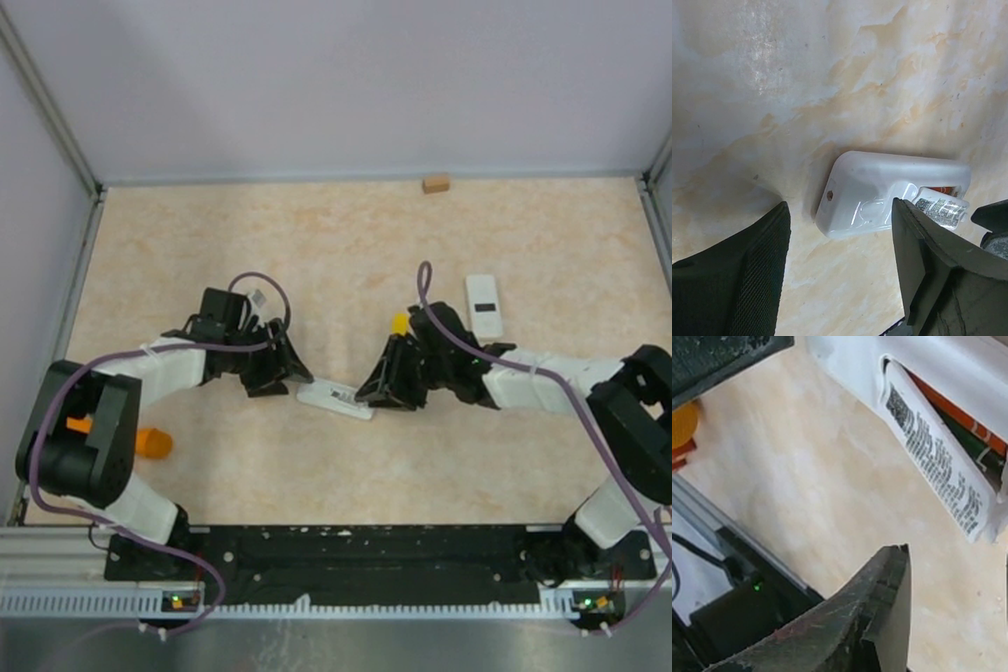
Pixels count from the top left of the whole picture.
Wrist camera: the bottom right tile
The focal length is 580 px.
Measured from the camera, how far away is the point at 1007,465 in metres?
0.151

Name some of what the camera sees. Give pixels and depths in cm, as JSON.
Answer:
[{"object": "white printed label", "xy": [936, 461], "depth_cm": 16.6}]

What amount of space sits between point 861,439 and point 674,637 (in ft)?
0.865

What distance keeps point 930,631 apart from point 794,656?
0.227 meters

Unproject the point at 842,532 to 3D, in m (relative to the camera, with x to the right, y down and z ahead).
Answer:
(0.003, 0.015, 0.333)

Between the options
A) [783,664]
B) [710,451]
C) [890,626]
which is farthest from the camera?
[710,451]

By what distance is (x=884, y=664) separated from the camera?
103 mm

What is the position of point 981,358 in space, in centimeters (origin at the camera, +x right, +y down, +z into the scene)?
(3.7, -3.9, 14.8)

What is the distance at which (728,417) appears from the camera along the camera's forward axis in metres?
0.402

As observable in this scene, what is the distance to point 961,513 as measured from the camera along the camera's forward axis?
16.0cm

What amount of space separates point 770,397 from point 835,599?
0.235 meters

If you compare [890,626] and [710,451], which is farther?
[710,451]

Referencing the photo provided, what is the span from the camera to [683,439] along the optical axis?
1.451 feet

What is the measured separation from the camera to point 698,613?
475 mm

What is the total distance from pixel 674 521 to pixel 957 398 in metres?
0.633

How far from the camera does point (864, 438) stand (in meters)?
0.258

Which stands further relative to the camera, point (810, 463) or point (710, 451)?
point (710, 451)

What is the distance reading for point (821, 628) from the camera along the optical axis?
9.4 cm
